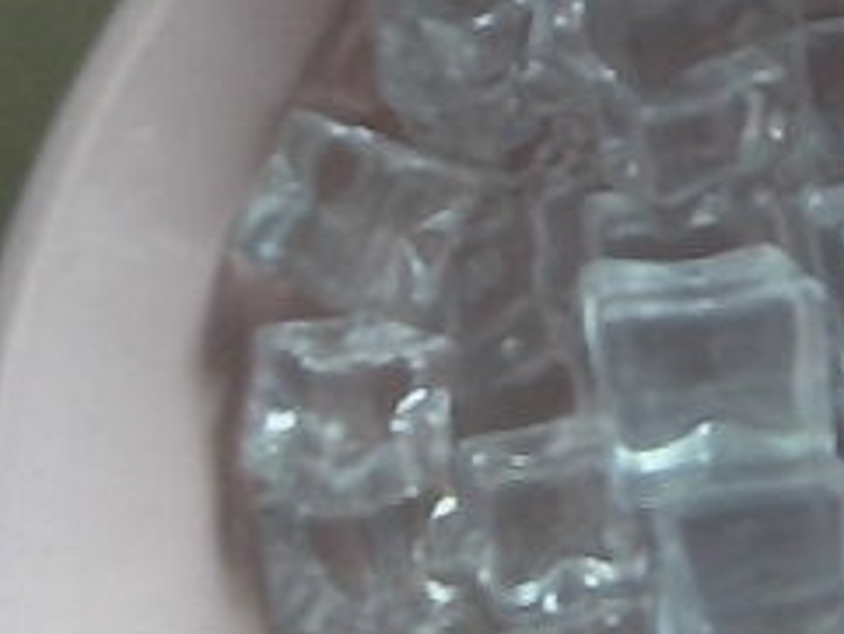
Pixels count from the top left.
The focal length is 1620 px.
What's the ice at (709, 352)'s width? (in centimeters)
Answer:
Roughly 2.6 centimetres.
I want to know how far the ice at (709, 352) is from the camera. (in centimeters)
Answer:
Looks like 18.3 centimetres.
